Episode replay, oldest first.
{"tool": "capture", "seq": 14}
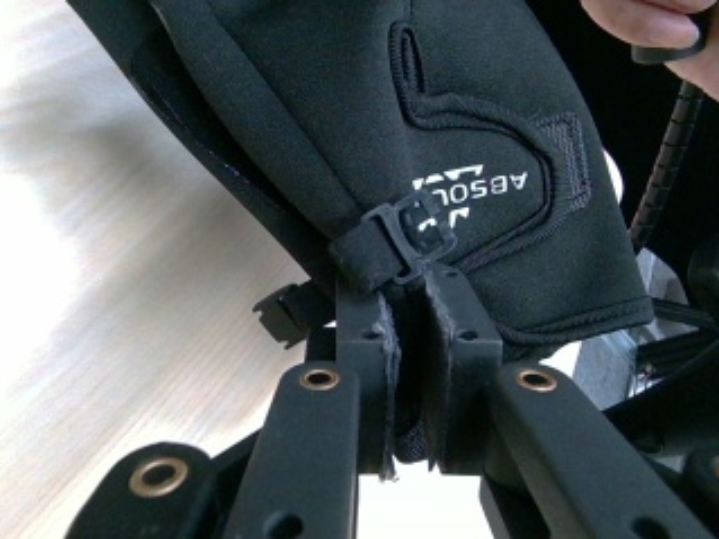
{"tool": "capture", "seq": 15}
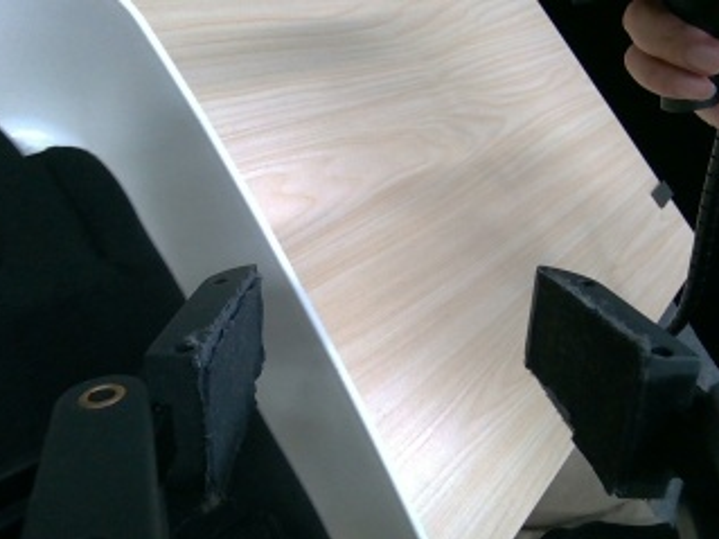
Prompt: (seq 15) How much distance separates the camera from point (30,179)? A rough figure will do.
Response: Roughly 13 centimeters

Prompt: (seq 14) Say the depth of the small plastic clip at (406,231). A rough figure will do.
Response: Roughly 9 centimeters

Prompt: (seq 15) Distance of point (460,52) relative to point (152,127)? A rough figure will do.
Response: Roughly 35 centimeters

